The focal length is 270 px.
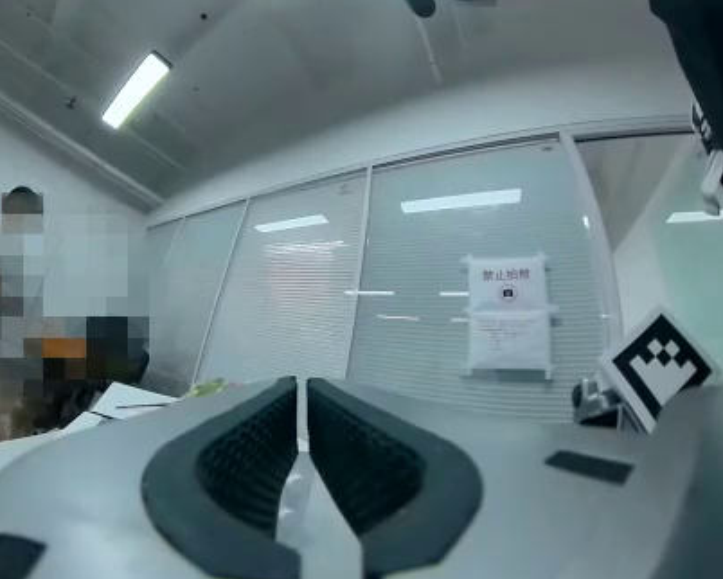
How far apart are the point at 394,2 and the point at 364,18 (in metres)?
0.304

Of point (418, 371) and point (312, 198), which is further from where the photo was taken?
point (312, 198)

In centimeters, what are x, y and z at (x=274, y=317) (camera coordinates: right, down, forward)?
(-57.4, 19.8, 176.2)

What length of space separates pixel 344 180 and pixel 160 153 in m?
2.897

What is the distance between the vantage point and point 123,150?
2.750m

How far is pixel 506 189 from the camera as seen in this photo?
4.453 ft

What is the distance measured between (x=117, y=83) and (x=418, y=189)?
4132mm

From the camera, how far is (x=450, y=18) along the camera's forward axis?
1612 millimetres

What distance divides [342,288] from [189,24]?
10.041 ft

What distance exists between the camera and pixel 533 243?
49.05 inches

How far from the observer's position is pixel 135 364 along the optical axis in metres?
1.521

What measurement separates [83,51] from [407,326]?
4.802m

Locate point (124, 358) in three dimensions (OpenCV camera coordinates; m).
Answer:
(-1.638, 0.578, 1.494)

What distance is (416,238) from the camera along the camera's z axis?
4.912ft

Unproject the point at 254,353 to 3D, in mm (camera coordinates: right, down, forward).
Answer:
(-704, 452, 1746)

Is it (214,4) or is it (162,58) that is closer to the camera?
(162,58)

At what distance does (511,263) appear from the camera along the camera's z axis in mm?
1264

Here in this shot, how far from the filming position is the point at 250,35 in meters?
1.777

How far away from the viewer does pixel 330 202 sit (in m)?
1.839

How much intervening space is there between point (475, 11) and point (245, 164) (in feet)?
8.681

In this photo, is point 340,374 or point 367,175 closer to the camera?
point 340,374
